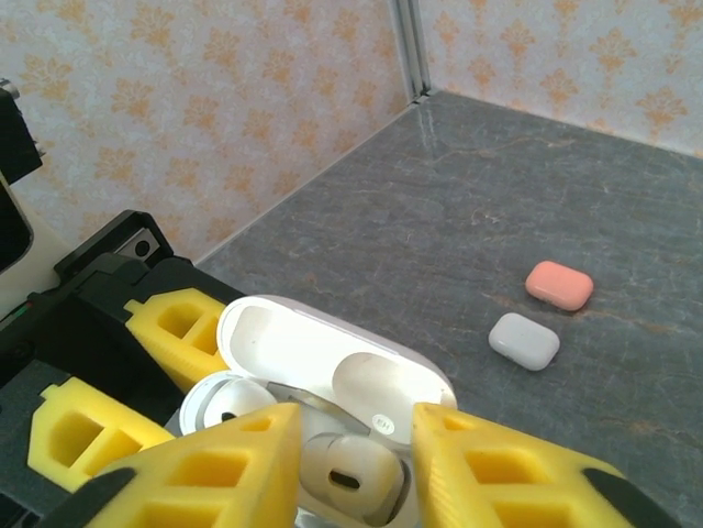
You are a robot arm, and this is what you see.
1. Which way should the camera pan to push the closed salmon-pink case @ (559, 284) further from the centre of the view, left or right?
left
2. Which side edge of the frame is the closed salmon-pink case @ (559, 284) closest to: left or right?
right
